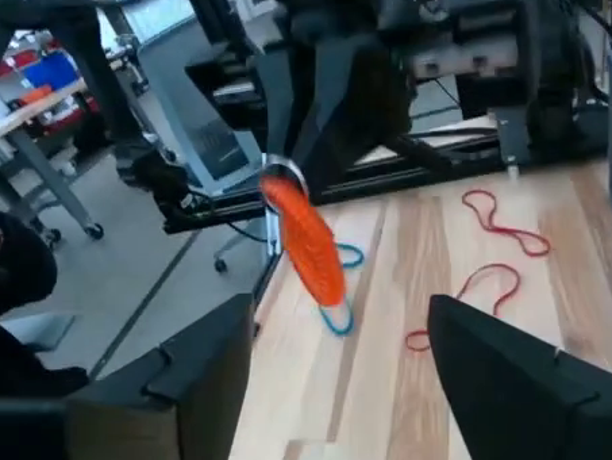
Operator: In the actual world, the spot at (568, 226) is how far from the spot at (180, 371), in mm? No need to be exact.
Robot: 486 mm
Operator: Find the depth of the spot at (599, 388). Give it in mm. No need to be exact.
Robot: 61 mm
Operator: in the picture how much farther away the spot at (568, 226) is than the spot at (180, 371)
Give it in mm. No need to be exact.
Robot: 389 mm
